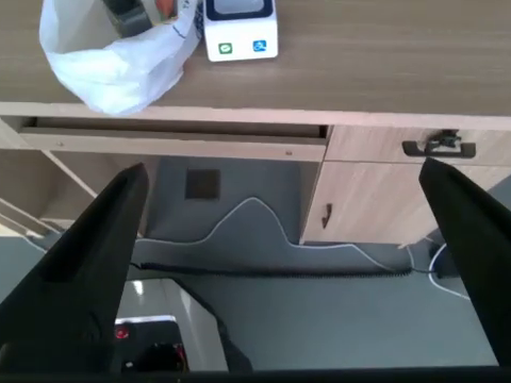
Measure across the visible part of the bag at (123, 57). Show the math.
Real size ~ 15.7 cm
Edges: (47, 57), (187, 57)
Size in pixels = 187 - 47 = 140 px
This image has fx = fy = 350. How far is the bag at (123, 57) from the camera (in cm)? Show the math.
Distance from the camera = focal length * real size / size in pixels = 350 * 15.7 / 140 = 39.2 cm
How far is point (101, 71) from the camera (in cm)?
36.5
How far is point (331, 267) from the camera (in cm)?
105.5
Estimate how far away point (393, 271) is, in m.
1.074
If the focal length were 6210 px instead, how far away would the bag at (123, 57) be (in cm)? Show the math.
Distance from the camera = focal length * real size / size in pixels = 6210 * 15.7 / 140 = 696.4 cm
